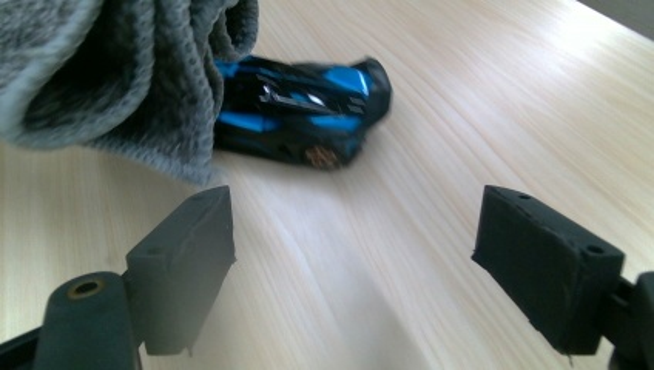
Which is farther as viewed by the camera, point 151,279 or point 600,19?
point 600,19

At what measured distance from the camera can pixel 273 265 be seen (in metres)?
0.159

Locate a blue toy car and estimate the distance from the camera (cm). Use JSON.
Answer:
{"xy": [309, 108], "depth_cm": 18.1}

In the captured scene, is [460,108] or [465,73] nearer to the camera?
[460,108]

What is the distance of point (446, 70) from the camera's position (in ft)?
0.839

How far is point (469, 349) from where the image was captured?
14.2 centimetres

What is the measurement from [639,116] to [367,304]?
244 millimetres

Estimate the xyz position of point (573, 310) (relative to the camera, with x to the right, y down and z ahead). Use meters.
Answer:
(0.050, 0.026, 0.068)

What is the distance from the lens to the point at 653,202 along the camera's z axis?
0.194 m

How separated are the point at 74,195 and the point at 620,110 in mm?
356

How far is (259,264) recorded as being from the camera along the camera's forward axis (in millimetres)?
159

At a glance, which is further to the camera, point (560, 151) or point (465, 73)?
point (465, 73)

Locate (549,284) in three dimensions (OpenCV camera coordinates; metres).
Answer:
(0.049, 0.022, 0.073)

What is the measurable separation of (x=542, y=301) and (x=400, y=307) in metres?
0.083

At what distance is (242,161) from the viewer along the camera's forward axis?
0.194 metres

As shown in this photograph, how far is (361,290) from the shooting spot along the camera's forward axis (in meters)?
0.155

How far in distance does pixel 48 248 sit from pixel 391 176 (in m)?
0.176

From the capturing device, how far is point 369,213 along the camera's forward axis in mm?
179
